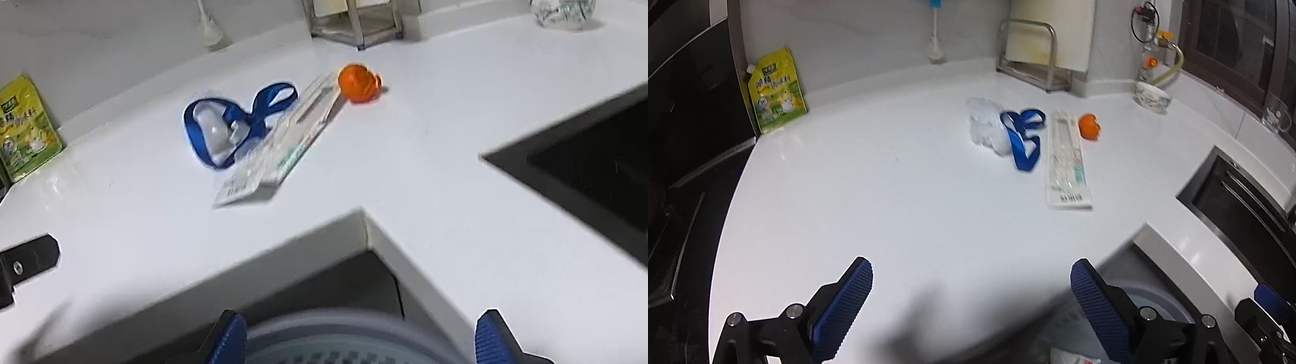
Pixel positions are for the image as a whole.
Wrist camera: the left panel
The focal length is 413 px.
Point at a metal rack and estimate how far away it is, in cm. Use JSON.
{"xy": [352, 2], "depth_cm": 54.9}
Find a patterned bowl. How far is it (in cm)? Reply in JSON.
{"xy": [563, 9], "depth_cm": 49.1}
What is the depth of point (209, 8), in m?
0.653
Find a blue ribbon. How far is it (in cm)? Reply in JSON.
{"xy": [225, 128], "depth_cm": 38.5}
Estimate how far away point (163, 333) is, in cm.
25.5
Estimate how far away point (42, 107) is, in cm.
57.9
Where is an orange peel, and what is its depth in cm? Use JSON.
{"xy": [359, 83], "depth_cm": 40.3}
